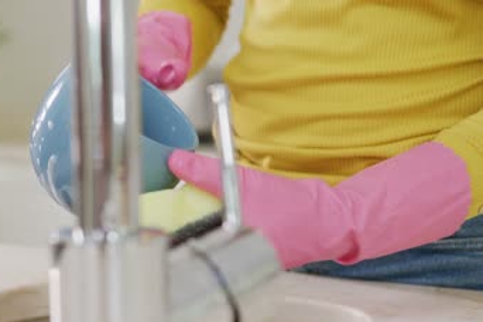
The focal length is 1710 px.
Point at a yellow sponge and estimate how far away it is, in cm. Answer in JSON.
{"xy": [175, 208], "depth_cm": 137.5}
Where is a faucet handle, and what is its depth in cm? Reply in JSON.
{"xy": [226, 156], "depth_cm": 99.5}
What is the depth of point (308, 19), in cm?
153.4
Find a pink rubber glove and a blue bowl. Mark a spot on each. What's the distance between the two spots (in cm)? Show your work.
Pink rubber glove: pixel (348, 208), depth ~ 137.4 cm
Blue bowl: pixel (151, 146), depth ~ 131.4 cm
Offset in the image plane ~ 16.5 cm
Depth offset = 137.4 - 131.4 = 6.0 cm
Distance = sqrt(offset in the image plane**2 + depth offset**2) = sqrt(16.5**2 + 6.0**2) = 17.6 cm
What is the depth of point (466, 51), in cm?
150.4
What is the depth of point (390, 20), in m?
1.50
